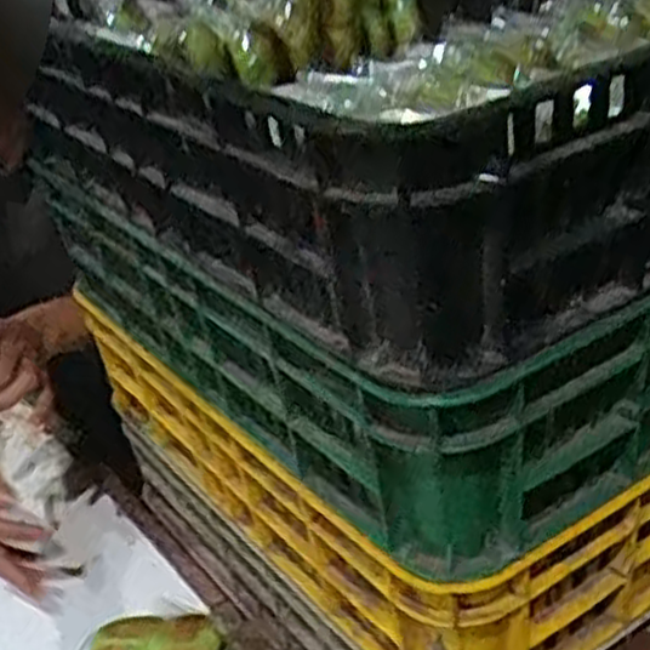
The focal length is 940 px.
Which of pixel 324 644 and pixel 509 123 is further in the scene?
pixel 324 644

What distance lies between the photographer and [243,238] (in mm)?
550

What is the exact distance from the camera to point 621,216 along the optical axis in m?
0.499

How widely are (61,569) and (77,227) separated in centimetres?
35.6

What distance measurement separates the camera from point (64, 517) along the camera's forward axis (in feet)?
3.358

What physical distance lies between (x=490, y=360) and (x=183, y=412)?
1.236 ft

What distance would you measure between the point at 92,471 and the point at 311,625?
1.414 feet

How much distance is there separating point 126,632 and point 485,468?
0.399 meters

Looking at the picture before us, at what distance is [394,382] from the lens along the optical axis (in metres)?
0.471

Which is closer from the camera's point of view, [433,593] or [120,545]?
[433,593]

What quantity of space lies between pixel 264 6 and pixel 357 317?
403mm

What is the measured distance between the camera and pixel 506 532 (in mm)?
534

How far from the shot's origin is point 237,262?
572 millimetres

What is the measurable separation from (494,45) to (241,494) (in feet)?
1.248

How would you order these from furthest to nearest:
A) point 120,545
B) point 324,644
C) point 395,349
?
1. point 120,545
2. point 324,644
3. point 395,349

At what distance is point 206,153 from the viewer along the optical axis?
0.540m

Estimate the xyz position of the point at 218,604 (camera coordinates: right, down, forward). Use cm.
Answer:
(-10.1, 26.4, 86.8)

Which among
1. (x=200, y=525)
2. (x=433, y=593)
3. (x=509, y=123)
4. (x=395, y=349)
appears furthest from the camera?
(x=200, y=525)

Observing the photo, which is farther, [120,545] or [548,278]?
[120,545]

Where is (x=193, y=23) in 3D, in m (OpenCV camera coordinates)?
(-0.097, -0.222, 0.738)

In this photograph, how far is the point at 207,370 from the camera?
2.294 feet

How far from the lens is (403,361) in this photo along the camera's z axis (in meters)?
0.471

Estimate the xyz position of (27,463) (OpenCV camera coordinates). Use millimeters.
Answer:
(-350, 165, 1111)
